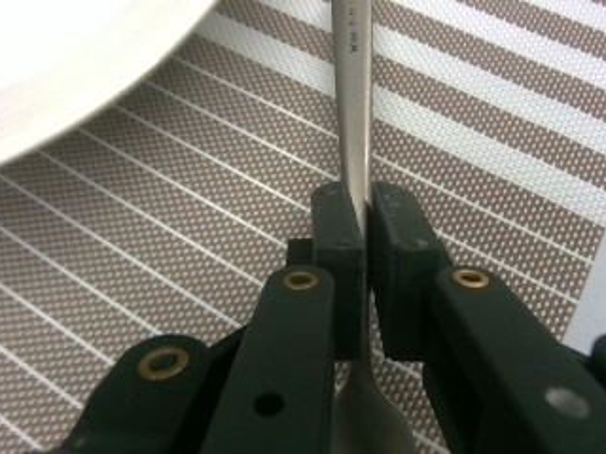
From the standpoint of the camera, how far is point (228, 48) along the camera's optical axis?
0.472 ft

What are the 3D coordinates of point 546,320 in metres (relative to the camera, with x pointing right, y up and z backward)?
(0.066, -0.025, -0.107)

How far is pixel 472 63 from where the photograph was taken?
135 mm

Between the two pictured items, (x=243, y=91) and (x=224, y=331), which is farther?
(x=243, y=91)

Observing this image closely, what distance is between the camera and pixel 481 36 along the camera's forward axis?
0.452ft

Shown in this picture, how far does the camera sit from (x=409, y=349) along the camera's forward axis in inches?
2.72

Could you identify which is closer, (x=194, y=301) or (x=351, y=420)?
(x=351, y=420)

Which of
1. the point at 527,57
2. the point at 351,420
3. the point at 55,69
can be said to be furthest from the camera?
the point at 527,57

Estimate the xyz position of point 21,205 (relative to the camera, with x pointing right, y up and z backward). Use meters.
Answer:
(-0.086, 0.007, -0.131)

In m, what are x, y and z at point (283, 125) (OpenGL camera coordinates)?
(-0.006, 0.032, -0.132)

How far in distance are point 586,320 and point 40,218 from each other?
0.16 metres

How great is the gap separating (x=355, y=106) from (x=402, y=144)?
0.79 inches

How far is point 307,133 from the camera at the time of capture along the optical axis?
5.15 inches

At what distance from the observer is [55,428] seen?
11.0cm

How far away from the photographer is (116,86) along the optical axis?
0.10 m

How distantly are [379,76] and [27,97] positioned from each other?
0.10m

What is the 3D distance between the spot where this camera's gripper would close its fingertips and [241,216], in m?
0.04

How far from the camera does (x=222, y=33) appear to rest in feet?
0.48

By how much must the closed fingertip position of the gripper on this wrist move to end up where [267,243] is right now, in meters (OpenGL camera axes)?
(-0.026, 0.002, -0.009)

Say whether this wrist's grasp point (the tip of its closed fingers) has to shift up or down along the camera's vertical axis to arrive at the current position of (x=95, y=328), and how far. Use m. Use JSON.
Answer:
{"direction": "down", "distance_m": 0.022}

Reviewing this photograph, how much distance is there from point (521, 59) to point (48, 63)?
0.16m

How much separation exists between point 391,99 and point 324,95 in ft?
0.07

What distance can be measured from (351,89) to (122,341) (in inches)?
3.78

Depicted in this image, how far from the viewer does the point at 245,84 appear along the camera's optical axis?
0.455 feet

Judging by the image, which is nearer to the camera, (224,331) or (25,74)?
(224,331)

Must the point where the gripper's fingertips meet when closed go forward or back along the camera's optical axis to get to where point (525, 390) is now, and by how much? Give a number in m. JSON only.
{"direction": "back", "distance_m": 0.072}

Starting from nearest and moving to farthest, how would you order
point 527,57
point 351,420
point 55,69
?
point 351,420, point 55,69, point 527,57
